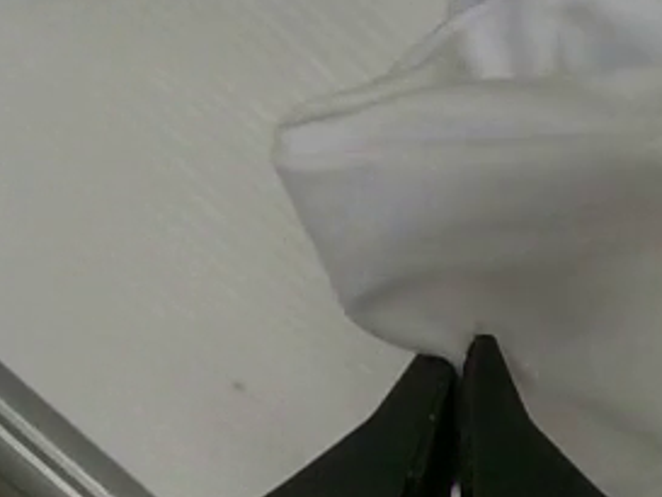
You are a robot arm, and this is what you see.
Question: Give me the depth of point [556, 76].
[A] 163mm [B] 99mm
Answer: [A]

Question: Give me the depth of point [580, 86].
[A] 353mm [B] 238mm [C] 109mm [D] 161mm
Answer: [D]

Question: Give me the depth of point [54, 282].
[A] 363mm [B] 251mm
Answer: [B]

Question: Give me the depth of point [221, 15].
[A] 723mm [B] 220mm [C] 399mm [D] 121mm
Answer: [B]

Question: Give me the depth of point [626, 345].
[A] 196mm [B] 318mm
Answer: [A]

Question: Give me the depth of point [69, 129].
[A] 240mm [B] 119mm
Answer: [A]

